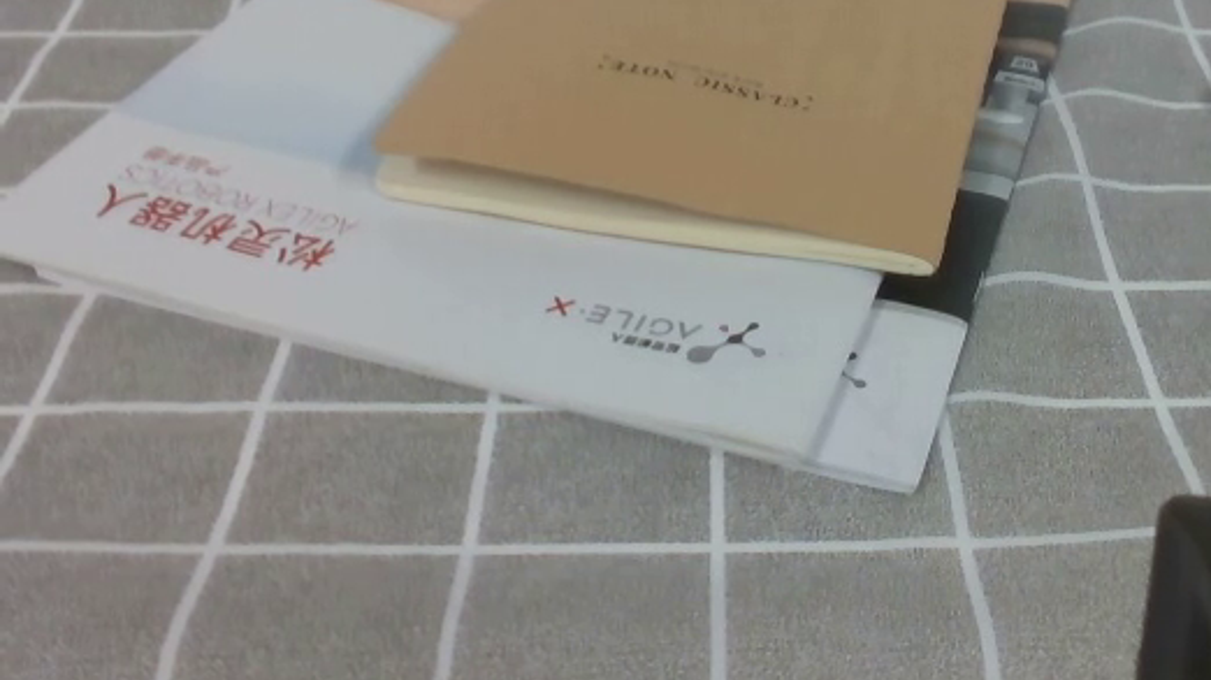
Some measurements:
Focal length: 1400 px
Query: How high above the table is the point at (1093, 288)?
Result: Its height is 0.0 centimetres.
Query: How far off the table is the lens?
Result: The camera is at 21.9 centimetres.
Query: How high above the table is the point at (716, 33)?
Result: Its height is 1.5 centimetres.
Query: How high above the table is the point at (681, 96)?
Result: Its height is 1.5 centimetres.
